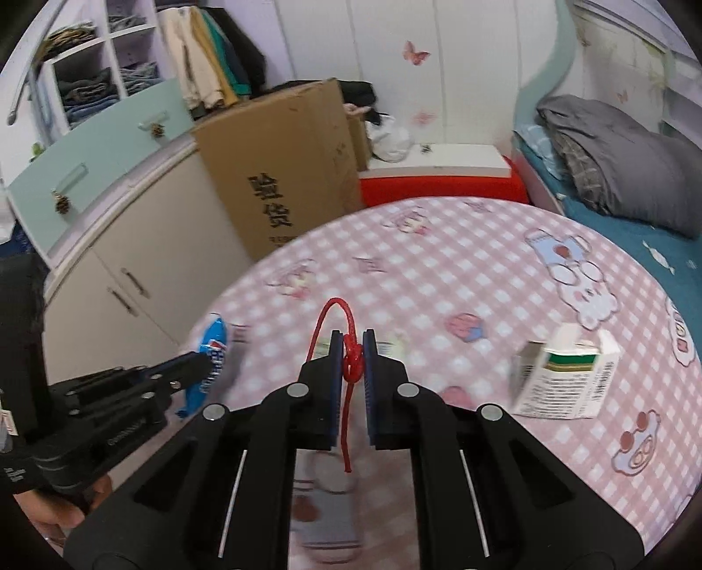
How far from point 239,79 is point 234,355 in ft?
3.48

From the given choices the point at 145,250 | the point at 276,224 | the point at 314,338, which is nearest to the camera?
the point at 314,338

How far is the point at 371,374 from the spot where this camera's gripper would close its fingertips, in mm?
39

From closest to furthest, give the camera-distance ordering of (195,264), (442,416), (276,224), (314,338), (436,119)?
(442,416) < (314,338) < (195,264) < (276,224) < (436,119)

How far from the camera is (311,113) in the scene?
64.1 centimetres

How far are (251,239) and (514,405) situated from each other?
1.05 metres

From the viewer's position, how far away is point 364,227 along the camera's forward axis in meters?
0.31

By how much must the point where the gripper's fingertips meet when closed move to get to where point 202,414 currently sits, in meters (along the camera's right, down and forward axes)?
(-0.046, 0.007, -0.066)

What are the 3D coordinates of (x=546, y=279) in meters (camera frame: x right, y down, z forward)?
(0.183, 0.009, 0.210)

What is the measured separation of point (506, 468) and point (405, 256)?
23.0cm

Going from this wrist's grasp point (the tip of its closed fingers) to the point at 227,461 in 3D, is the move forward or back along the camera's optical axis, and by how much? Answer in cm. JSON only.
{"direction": "back", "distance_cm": 7.5}

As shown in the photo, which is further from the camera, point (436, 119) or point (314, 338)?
point (436, 119)

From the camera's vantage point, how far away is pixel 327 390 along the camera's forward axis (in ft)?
0.27

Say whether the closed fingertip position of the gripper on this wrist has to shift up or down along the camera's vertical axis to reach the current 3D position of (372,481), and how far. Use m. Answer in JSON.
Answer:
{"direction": "down", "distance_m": 0.096}

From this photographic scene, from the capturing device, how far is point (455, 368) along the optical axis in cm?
17.7

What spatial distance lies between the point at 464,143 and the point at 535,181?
46.1cm

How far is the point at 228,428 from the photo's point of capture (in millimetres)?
62

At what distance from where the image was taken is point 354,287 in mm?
249

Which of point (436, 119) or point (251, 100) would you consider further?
point (436, 119)

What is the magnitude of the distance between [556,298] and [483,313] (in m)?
0.08

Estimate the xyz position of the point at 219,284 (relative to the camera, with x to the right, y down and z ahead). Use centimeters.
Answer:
(-51.7, 5.5, 95.6)

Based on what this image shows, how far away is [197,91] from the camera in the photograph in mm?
732

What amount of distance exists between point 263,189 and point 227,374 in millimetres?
753

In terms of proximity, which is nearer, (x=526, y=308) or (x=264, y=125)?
(x=526, y=308)

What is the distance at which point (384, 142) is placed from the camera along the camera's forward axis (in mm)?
1109

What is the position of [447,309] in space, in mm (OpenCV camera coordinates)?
(78, 32, 213)

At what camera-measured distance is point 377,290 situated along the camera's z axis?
24.2 centimetres
